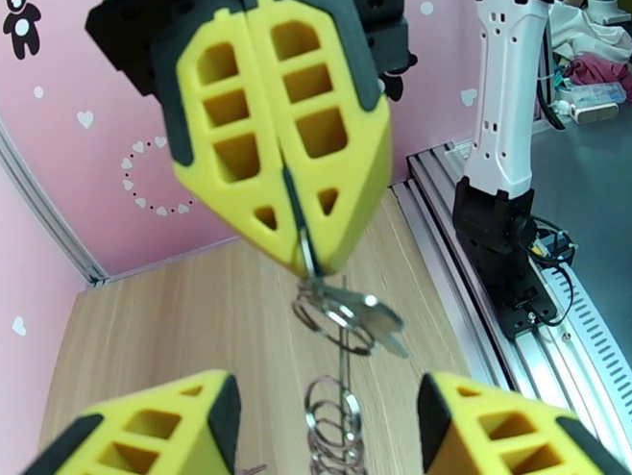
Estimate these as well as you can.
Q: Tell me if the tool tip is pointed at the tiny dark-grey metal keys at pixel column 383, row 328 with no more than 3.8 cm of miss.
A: yep
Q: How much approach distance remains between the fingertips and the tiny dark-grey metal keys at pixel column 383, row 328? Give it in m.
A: That'd be 0.007 m.
